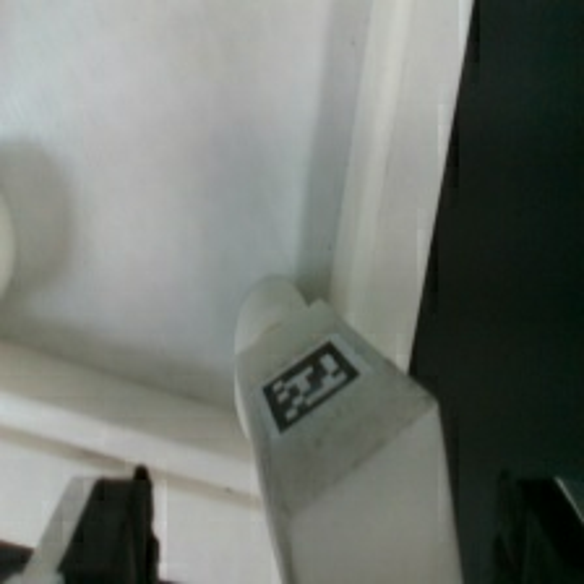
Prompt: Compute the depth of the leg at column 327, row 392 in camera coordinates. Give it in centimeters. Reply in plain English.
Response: The camera is 9.4cm from the leg at column 327, row 392.

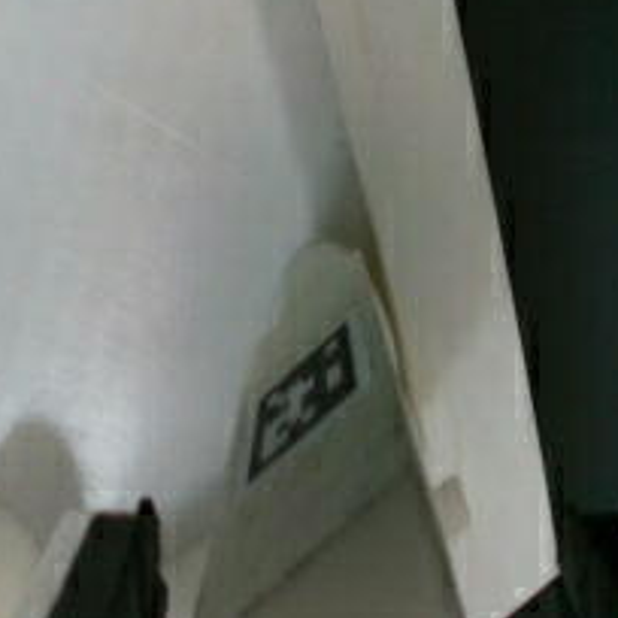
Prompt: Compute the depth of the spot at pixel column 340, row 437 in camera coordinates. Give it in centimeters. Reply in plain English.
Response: The camera is 7.2cm from the spot at pixel column 340, row 437.

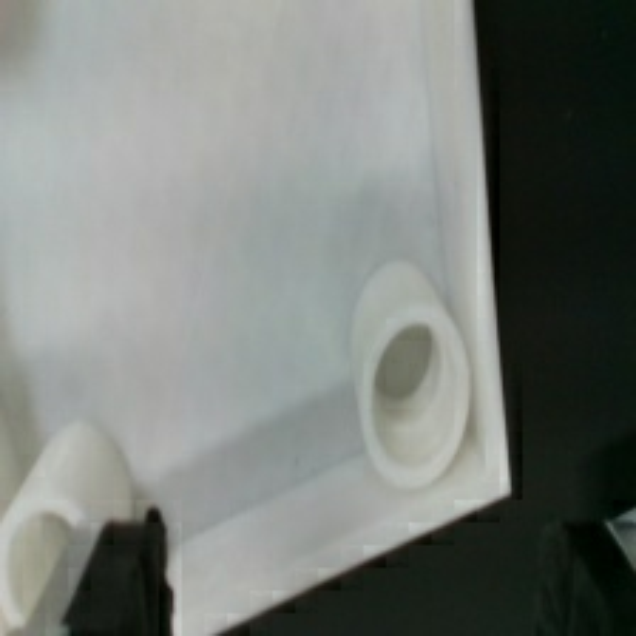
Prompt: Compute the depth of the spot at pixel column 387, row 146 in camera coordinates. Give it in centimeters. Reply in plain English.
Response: The camera is 14.6cm from the spot at pixel column 387, row 146.

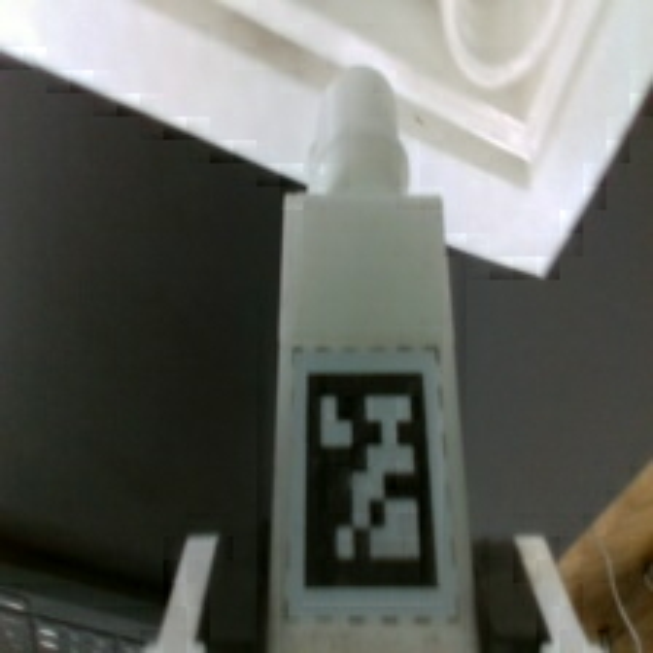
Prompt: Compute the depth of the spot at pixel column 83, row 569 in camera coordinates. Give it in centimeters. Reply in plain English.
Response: The camera is 34.7cm from the spot at pixel column 83, row 569.

